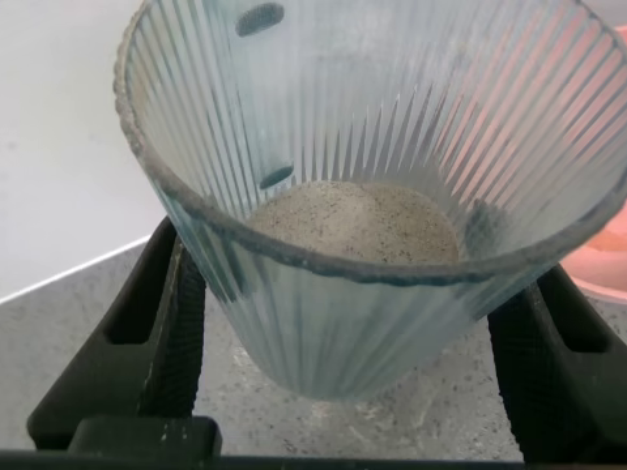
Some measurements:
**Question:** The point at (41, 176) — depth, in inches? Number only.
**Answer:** 12.7

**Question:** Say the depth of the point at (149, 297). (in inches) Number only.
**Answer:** 3.5

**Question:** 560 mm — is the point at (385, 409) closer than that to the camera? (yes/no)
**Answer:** yes

